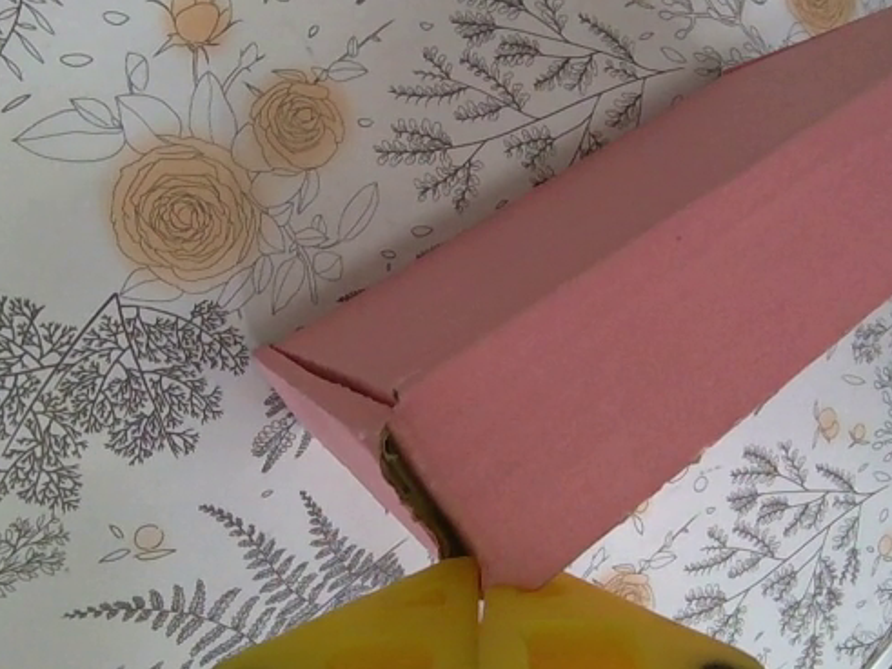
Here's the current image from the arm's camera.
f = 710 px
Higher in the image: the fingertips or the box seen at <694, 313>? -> The box seen at <694, 313>.
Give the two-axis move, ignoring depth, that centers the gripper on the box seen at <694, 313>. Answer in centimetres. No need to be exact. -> 3 centimeters to the right / 3 centimeters up.
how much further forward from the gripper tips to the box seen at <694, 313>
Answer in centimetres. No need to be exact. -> 2 centimeters.
